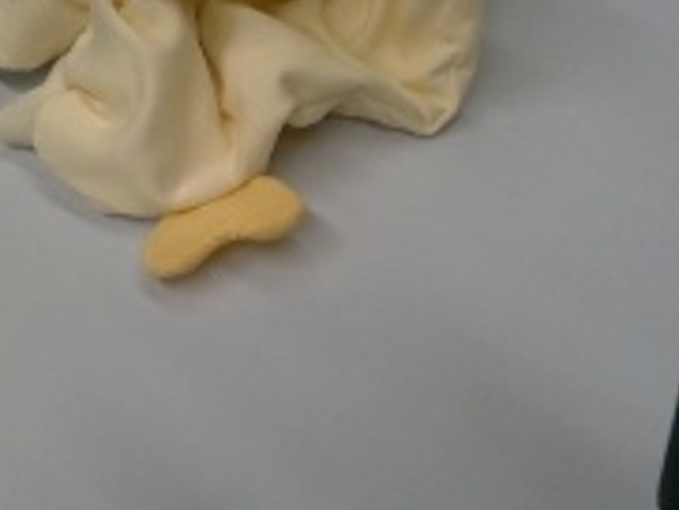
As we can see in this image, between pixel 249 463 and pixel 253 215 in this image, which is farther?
pixel 253 215

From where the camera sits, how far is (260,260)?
0.758ft

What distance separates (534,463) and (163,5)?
0.159m

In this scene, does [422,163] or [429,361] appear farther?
[422,163]

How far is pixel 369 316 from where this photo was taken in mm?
218

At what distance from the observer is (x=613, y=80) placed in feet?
0.904

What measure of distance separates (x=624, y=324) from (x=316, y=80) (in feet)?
0.337

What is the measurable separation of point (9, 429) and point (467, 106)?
16.9 cm

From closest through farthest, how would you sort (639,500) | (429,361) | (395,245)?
1. (639,500)
2. (429,361)
3. (395,245)

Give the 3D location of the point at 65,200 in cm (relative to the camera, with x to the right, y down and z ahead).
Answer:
(-8.6, -1.7, 24.8)

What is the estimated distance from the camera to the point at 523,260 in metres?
0.229

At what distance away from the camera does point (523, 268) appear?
22.7 cm

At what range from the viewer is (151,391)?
203mm

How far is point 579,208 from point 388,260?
55 millimetres

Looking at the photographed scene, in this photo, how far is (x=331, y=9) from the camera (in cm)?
27.6

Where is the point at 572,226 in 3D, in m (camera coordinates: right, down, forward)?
(0.061, -0.007, 0.236)

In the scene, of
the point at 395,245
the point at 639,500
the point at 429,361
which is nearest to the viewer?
the point at 639,500

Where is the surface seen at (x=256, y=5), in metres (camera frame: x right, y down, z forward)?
(-0.028, -0.082, 0.269)

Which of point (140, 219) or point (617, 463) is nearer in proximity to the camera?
point (617, 463)

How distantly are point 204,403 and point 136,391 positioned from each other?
0.060ft

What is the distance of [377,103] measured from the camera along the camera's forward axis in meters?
0.251

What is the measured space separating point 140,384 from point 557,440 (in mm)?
100

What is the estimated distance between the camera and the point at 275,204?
224 mm
